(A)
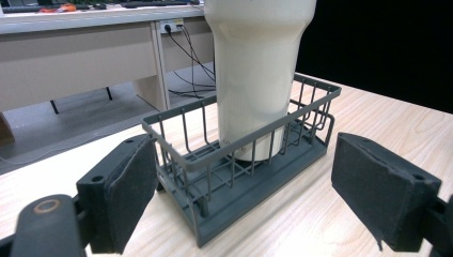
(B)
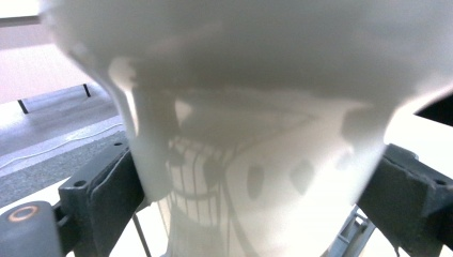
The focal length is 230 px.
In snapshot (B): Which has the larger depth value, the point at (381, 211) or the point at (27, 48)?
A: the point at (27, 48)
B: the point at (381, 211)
A
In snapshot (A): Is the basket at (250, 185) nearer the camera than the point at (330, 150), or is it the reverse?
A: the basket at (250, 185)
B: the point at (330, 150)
A
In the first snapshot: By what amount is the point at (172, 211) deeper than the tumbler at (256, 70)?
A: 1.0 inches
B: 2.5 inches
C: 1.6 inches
B
